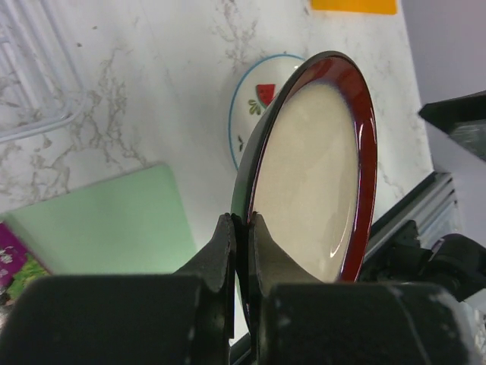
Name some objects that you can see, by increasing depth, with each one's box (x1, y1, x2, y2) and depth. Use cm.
- purple snack bag: [0, 223, 49, 305]; 21.9 cm
- white dish rack: [0, 0, 87, 143]; 24.7 cm
- green cutting board: [5, 165, 197, 274]; 29.0 cm
- white plate: [228, 54, 304, 170]; 37.8 cm

